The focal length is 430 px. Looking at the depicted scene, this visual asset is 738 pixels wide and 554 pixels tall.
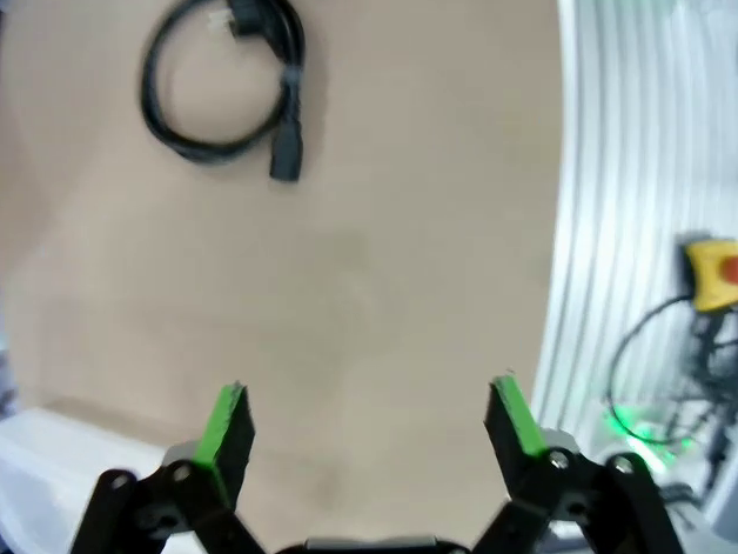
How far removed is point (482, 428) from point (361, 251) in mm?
191

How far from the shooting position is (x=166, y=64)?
0.308 metres

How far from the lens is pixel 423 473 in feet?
1.213

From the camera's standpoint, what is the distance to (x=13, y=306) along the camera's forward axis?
37.2 cm

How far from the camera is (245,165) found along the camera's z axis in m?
0.323

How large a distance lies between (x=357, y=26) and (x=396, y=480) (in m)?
0.398

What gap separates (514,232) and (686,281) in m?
0.325

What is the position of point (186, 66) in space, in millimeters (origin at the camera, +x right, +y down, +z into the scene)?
(-155, -179, 308)

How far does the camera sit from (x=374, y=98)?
1.004 ft

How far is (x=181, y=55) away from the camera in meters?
0.306

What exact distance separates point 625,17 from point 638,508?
1.832 feet

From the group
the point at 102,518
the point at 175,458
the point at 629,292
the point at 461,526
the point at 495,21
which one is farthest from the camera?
the point at 629,292

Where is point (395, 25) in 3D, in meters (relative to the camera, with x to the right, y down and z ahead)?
(0.020, -0.196, 0.292)

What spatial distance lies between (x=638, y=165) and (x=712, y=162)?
0.430 ft

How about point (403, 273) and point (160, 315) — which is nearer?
point (403, 273)

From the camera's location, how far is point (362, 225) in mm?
326

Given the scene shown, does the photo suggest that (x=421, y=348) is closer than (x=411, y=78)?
No

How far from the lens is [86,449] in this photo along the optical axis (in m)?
0.331

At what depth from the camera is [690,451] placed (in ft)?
1.435

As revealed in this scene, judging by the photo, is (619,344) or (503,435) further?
(619,344)

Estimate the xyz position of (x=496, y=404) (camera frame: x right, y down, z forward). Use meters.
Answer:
(0.040, 0.040, 0.127)

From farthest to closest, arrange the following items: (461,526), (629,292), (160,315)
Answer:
(629,292) → (461,526) → (160,315)

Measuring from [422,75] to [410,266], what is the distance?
0.488 feet
